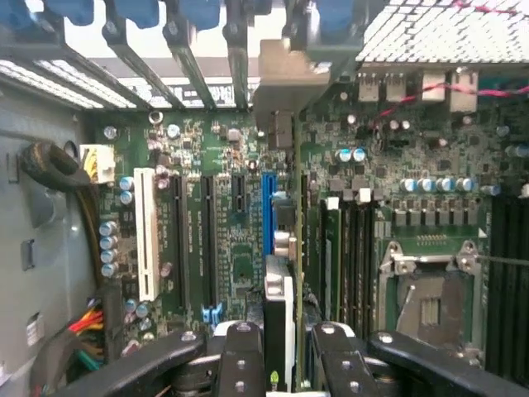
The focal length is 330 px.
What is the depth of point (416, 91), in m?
0.20
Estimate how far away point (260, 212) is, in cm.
22.4
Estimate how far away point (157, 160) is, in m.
0.22
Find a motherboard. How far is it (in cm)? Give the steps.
Pixel: (199, 194)
Endpoints: (100, 208), (489, 222)
Span in the image = sqrt((489 - 100)^2 + (222 - 208)^2) = 389 px
Real span: about 27.3 cm
Depth = focal length * real span / span in the image = 330 * 27.3 / 389 = 23.2 cm
